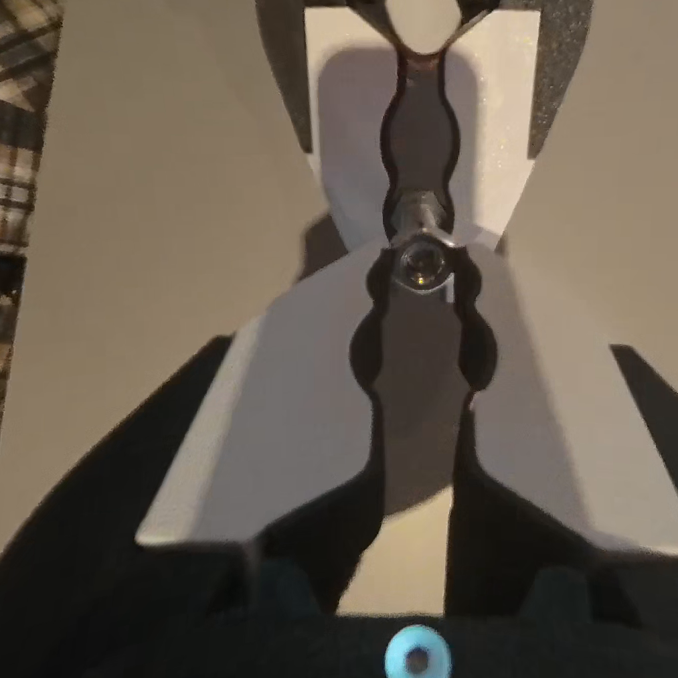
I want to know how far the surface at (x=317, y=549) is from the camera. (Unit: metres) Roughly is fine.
~0.07 metres

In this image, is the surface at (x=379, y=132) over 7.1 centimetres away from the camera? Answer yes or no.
yes

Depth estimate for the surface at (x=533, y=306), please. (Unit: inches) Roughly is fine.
~4 inches

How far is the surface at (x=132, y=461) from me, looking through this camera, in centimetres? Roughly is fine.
~8 centimetres

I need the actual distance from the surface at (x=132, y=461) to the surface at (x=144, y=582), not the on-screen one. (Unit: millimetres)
~18 millimetres

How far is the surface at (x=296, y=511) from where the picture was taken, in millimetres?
~70 millimetres

